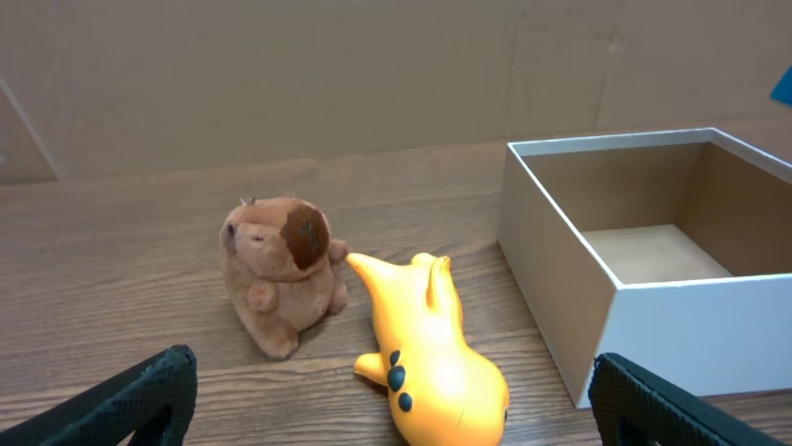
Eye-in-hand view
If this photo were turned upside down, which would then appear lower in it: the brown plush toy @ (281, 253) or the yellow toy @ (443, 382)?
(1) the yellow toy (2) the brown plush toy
2

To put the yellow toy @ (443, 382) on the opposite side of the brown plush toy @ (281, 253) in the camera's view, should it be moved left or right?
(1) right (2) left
2

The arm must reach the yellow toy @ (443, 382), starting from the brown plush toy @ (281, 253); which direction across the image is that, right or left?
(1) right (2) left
1

